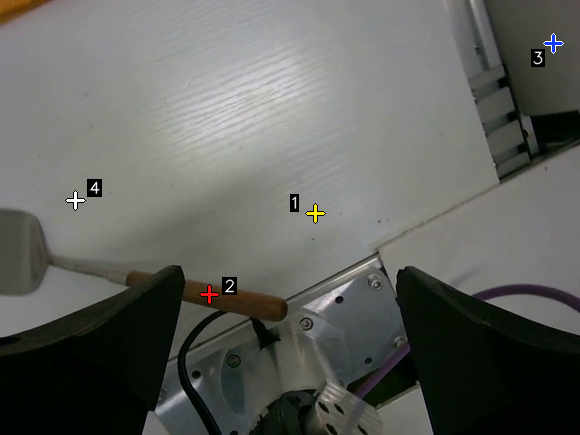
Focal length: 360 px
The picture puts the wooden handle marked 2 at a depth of 22 cm.
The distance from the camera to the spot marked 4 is 23 cm.
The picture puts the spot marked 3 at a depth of 26 cm.
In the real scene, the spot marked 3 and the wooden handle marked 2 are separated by 30 cm, point to point.
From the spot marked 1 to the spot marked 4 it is 16 cm.
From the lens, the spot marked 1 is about 26 cm away.
